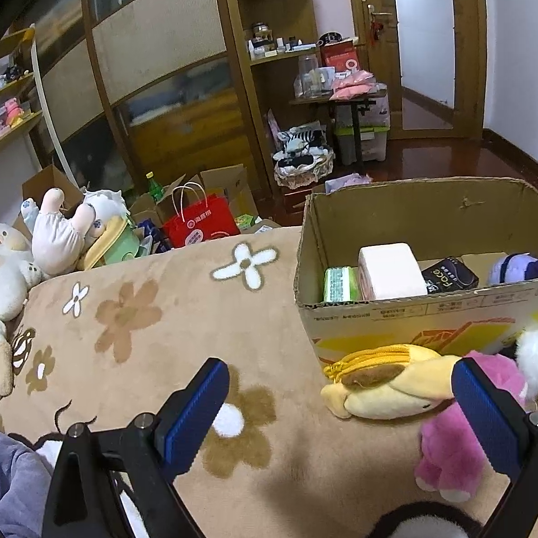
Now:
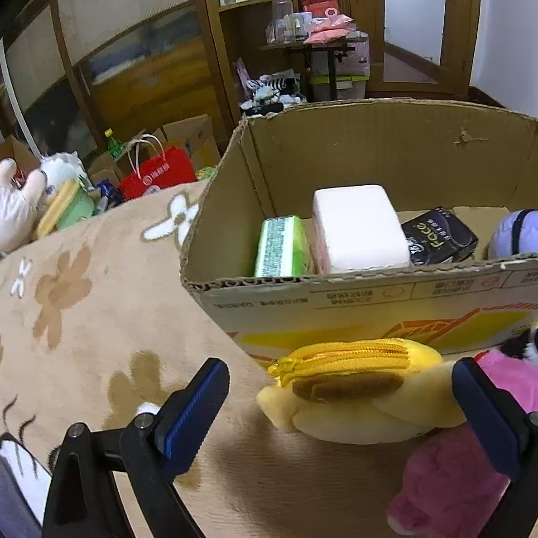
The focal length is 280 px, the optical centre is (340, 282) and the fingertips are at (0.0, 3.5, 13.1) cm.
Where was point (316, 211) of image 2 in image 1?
[362, 262]
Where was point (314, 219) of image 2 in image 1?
[360, 268]
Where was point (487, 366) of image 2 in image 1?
[483, 365]
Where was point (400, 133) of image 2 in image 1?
[418, 206]
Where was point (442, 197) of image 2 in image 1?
[452, 246]
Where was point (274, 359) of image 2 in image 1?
[332, 362]
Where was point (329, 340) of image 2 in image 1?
[365, 348]
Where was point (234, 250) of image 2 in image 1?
[310, 290]
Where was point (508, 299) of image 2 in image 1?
[489, 315]
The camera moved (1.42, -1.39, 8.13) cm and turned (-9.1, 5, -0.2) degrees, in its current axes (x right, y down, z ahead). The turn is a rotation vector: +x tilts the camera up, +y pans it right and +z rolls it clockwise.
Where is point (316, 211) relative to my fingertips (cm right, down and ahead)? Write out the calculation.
Match in image 1: (362, 262)
Lens distortion: small
Without the rotation = (362, 262) rotated by (9.1, -5, 0.2) degrees = (338, 217)
Parallax in x = 338 - 316 = 22 px
Pixels from centre = 338 - 340 = -2 px
Depth = (focal length * move right - pixels from centre * move ahead) / parallax = (280 * 1.42 - (-2) * 8.13) / 22 = (397.6 - (-16.26)) / 22 = 413.86 / 22 = 18.8 cm
Right of the camera = (x - centre x) * depth / focal length = (316 - 340) * 18.8 / 280 = -1.6 cm
Down from the camera = (y - centre y) * depth / focal length = (211 - 282) * 18.8 / 280 = -4.8 cm
From the fingertips = (right, down, depth) - fingertips = (-1.6, -4.8, 18.8) - (0.0, 3.5, 13.1) = (-1.6, -8.3, 5.7) cm
Between the fingers? no
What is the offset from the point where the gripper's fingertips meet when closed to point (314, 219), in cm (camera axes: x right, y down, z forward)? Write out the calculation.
Match in image 1: (360, 268)
Lens distortion: small
Without the rotation = (360, 268) rotated by (9.1, -5, 0.2) degrees = (336, 223)
Parallax in x = 336 - 314 = 22 px
Pixels from centre = 336 - 340 = -4 px
Depth = (focal length * move right - pixels from centre * move ahead) / parallax = (280 * 1.42 - (-4) * 8.13) / 22 = (397.6 - (-32.52)) / 22 = 430.12 / 22 = 19.6 cm
Right of the camera = (x - centre x) * depth / focal length = (314 - 340) * 19.6 / 280 = -1.8 cm
Down from the camera = (y - centre y) * depth / focal length = (219 - 282) * 19.6 / 280 = -4.4 cm
From the fingertips = (right, down, depth) - fingertips = (-1.8, -4.4, 19.6) - (0.0, 3.5, 13.1) = (-1.8, -7.9, 6.5) cm
Between the fingers? no
